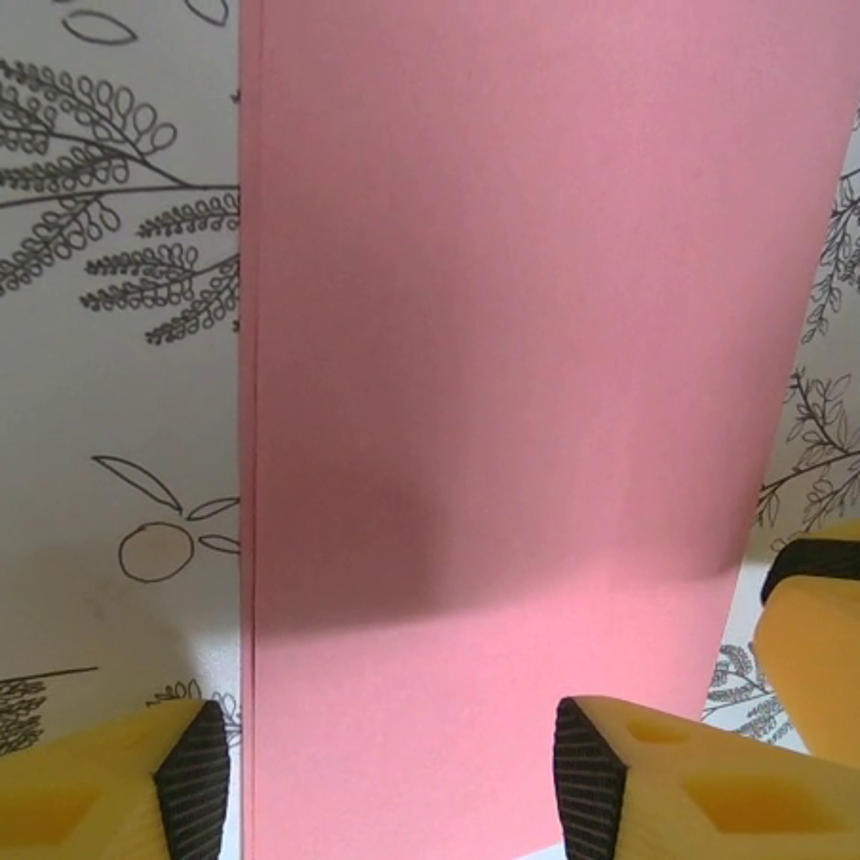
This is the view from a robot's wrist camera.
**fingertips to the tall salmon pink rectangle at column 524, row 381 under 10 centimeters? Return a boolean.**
true

